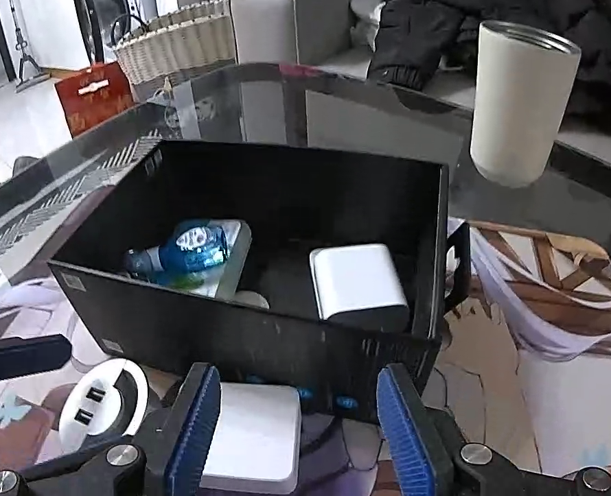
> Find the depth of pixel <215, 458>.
15.1 centimetres
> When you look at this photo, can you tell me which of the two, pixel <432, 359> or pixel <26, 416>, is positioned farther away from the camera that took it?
pixel <26, 416>
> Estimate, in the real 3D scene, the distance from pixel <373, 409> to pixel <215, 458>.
7.1 centimetres
